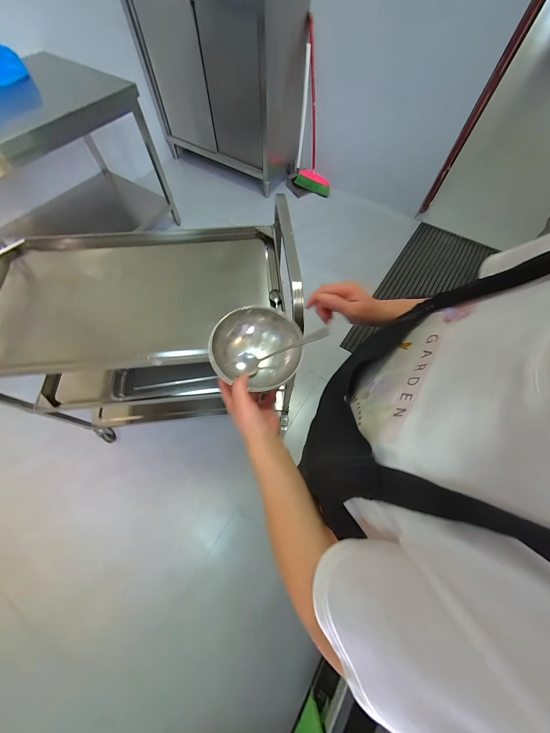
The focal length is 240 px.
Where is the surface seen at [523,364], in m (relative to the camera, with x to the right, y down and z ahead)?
(0.166, -0.001, 0.161)

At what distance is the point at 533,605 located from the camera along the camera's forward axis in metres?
0.105

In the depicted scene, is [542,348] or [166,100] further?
[166,100]

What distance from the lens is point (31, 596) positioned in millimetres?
1026

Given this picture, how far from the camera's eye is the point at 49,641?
97.4cm

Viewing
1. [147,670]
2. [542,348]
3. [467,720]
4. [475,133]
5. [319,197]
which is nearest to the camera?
[467,720]

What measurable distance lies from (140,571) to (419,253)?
2.579 metres

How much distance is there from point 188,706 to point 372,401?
146.3 centimetres

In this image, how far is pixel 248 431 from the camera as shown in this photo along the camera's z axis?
33.8 centimetres

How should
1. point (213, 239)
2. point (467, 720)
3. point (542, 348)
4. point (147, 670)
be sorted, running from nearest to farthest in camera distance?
point (467, 720), point (542, 348), point (213, 239), point (147, 670)

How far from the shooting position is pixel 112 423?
1127 mm

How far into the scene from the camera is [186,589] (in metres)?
1.097

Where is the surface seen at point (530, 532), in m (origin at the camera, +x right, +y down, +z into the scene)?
(0.121, 0.079, 0.115)

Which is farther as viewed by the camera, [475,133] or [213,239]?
[475,133]

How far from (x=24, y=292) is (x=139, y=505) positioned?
1040 mm

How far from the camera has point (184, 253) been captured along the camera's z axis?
2.706 feet

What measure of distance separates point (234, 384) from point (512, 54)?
2.321 metres

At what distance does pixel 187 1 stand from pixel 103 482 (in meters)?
2.400

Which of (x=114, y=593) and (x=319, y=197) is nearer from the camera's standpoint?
(x=114, y=593)

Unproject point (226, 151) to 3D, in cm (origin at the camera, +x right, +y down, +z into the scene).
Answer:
(-42.0, -185.4, 207.9)

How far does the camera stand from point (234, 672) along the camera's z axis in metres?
0.989

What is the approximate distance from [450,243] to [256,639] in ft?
8.726

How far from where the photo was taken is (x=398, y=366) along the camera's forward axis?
25.8 centimetres
